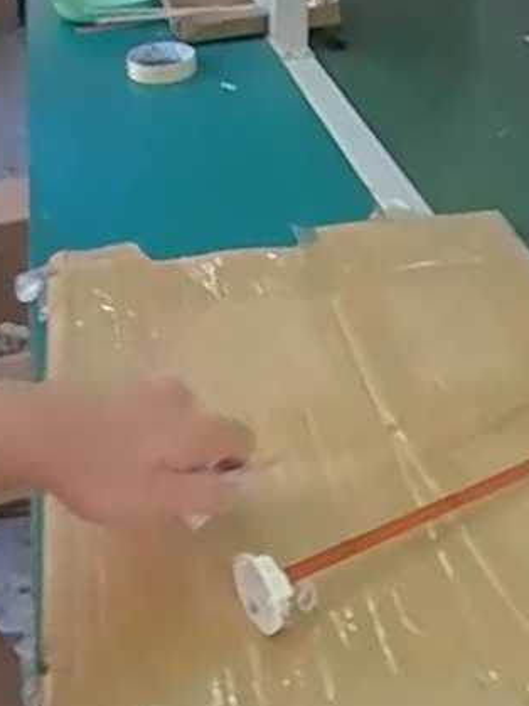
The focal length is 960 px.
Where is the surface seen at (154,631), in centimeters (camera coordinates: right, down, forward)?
(-5.5, 13.8, 49.2)

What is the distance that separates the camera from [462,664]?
46.8 centimetres

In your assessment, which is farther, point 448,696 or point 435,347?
point 435,347

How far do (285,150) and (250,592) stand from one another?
0.710m

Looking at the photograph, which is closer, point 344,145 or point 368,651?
point 368,651

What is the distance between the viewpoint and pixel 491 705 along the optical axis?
451 mm

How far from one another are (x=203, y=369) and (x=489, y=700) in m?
0.261

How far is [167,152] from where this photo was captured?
1.107 meters

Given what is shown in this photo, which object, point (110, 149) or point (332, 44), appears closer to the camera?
point (110, 149)

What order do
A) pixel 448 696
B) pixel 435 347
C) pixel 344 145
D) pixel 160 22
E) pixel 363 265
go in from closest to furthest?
1. pixel 448 696
2. pixel 435 347
3. pixel 363 265
4. pixel 344 145
5. pixel 160 22

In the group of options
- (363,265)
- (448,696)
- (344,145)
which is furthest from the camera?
(344,145)

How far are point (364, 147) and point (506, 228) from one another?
0.329 m

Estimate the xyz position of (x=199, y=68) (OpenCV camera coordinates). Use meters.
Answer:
(-0.077, -0.337, 1.113)

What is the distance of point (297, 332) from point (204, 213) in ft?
1.581

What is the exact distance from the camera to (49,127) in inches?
43.69

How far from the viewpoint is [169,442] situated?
46.3cm

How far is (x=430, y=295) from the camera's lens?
27.98 inches

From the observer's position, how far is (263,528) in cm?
54.6

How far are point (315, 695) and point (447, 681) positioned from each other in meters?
0.062

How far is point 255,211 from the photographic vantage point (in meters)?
1.112

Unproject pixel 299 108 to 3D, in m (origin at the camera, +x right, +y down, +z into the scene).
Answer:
(0.041, -0.286, 1.106)

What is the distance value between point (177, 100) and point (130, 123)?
0.204 feet

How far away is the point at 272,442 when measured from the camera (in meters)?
0.570
